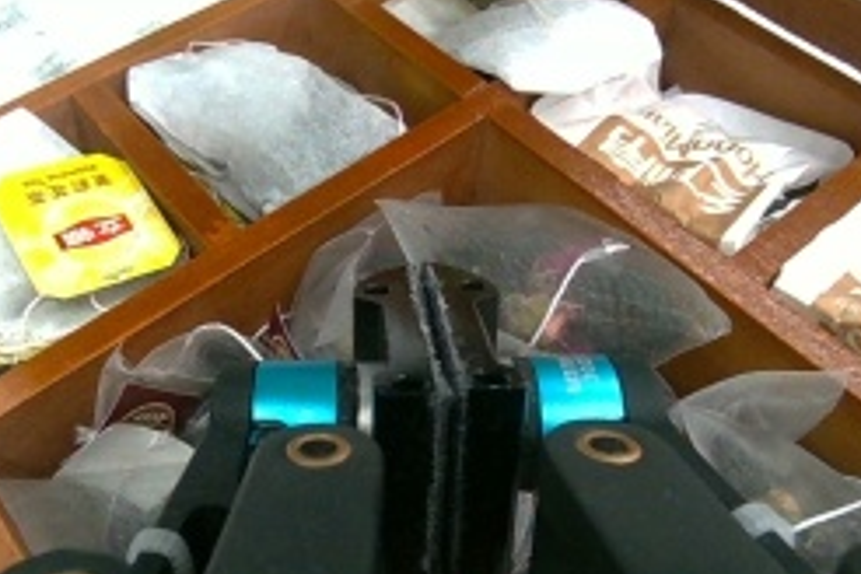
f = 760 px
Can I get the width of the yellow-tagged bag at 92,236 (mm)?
About 26 mm across.
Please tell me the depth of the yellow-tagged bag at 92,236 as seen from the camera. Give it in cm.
The yellow-tagged bag at 92,236 sits about 14.5 cm away.
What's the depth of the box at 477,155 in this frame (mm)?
I'd say 161 mm.
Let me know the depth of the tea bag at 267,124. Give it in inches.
Estimated at 6.3 in.
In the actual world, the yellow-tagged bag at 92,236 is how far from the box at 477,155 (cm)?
approx 8.0 cm
